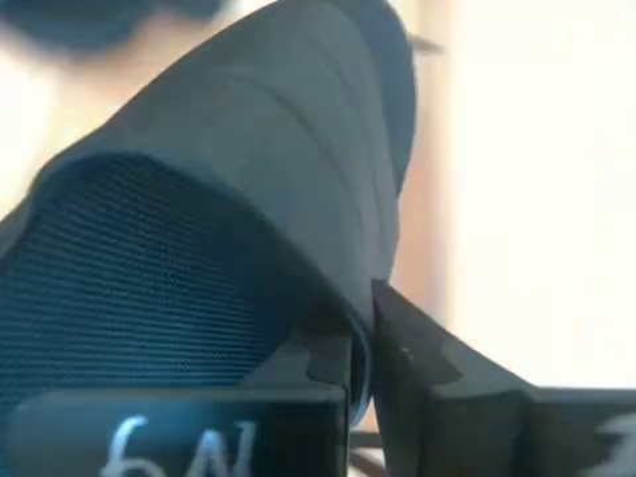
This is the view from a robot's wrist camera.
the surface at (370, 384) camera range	9.0 cm
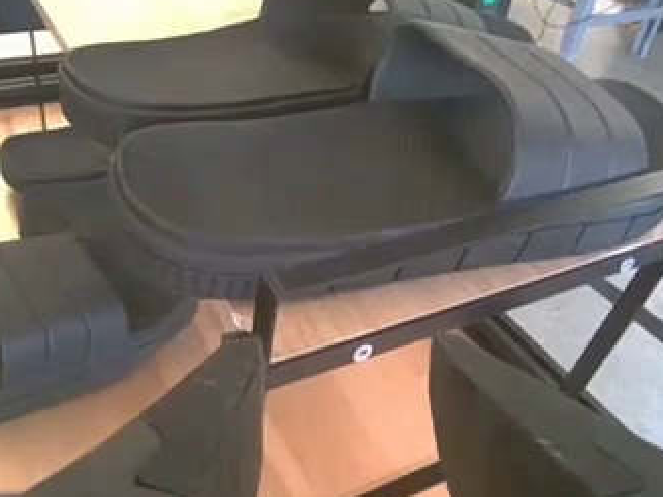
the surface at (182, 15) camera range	44.9 cm
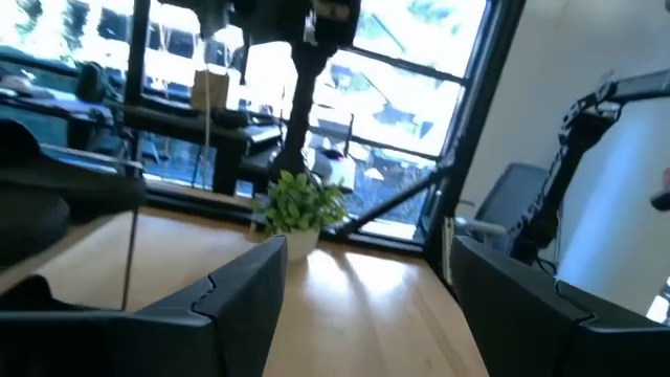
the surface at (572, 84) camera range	253.6 cm
